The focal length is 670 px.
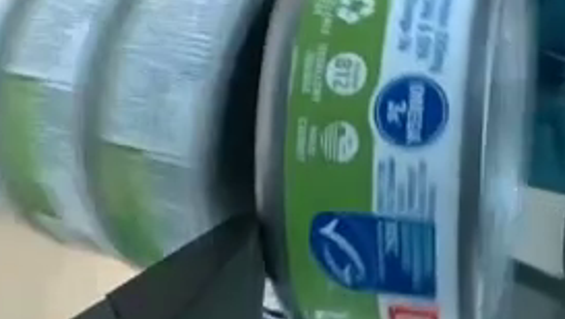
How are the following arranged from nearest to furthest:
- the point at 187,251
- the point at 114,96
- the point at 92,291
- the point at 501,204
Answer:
the point at 187,251, the point at 501,204, the point at 114,96, the point at 92,291

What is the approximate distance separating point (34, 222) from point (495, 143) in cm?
11.0

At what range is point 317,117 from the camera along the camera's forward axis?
10.0 cm

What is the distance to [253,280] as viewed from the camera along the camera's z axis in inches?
3.76

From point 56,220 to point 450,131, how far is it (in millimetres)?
96

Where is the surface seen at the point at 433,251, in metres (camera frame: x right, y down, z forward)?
(0.022, 0.013, 0.096)

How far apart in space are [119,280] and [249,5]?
0.452ft

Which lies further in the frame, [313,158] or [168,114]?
[168,114]

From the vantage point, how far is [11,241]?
198 mm

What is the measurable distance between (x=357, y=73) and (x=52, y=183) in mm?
77

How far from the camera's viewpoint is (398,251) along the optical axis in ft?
0.322

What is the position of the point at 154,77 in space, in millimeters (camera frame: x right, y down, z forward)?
(-24, -15, 128)

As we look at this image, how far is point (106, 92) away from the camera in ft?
0.435

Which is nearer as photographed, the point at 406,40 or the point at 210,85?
the point at 406,40

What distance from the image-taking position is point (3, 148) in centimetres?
15.3

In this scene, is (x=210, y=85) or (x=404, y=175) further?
(x=210, y=85)

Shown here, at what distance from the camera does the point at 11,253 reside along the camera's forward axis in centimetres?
19.9

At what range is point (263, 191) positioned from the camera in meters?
0.107

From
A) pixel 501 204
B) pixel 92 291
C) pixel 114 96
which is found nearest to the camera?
pixel 501 204

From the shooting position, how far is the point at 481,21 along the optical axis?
0.093 m

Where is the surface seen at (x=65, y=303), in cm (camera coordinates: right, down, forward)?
(-6.6, 4.4, 21.7)

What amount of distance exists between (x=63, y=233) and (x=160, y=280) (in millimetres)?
84
